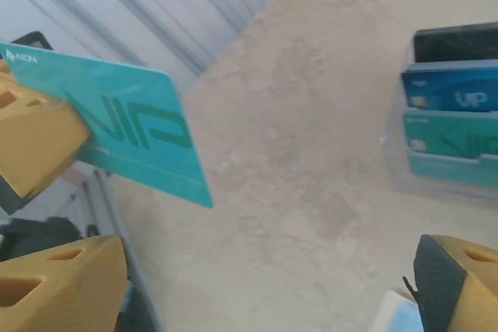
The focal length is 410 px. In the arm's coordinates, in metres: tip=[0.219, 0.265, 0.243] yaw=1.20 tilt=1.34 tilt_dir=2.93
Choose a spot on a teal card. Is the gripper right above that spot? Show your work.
Teal card: at (128, 121)
Spot straight below the gripper: below the picture
Error right in the picture ≈ -0.041 m
Error up in the picture ≈ 0.048 m
Picture right, in the arm's axes = (cos(yaw), sin(yaw)) = (cos(1.20), sin(1.20)) = (0.362, 0.932)
Picture up, in the arm's axes = (-sin(yaw), cos(yaw)) = (-0.932, 0.362)
Move = error right × picture right + error up × picture up = -0.041 × (0.362, 0.932) + 0.048 × (-0.932, 0.362) = (-0.060, -0.021) m
New position = tip + move = (0.219, 0.265) + (-0.060, -0.021) = (0.159, 0.244) m
Distance to move = √((-0.060)² + (-0.021)²) = 0.064 m
Lined up (within 0.02 m)? 0.064 ≥ 0.02, so no
